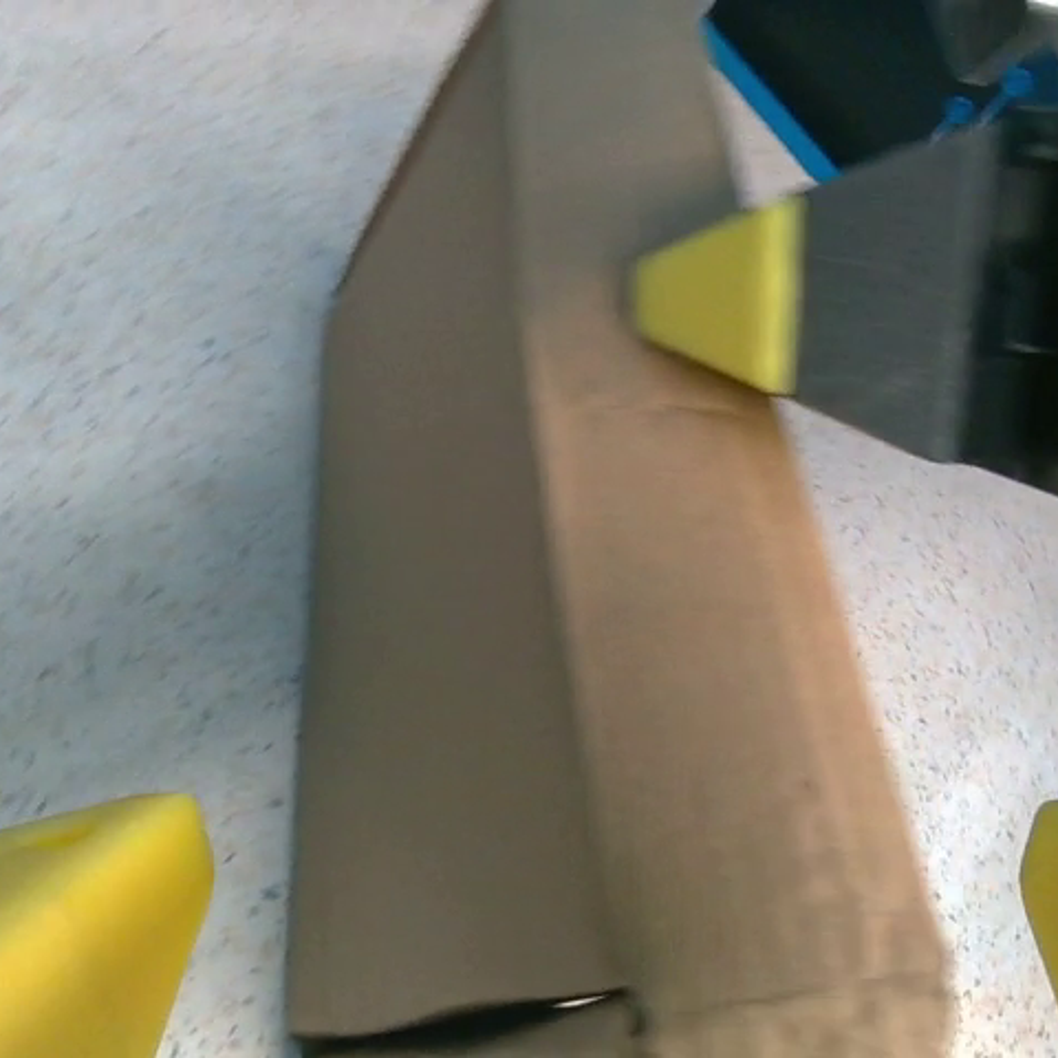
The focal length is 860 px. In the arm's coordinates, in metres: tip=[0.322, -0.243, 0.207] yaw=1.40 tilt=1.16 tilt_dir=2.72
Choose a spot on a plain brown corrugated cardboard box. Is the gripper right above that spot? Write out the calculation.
Plain brown corrugated cardboard box: pixel (560, 664)
Where the gripper would land: (266, 1014)
Offset right in the image ≈ 0.012 m
Offset up in the image ≈ 0.043 m
Image right, in the arm's axes = (cos(yaw), sin(yaw)) = (cos(1.40), sin(1.40)) = (0.170, 0.985)
Image up, in the arm's axes = (-sin(yaw), cos(yaw)) = (-0.985, 0.170)
Move = offset right · image right + offset up · image up = 0.012 · (0.170, 0.985) + 0.043 · (-0.985, 0.170) = (-0.040, 0.019) m
Goal = tip + move = (0.322, -0.243) + (-0.040, 0.019) = (0.282, -0.224) m
Distance to move = √((-0.040)² + 0.019²) = 0.044 m
Lined up (within 0.02 m)? 0.044 ≥ 0.02, so no
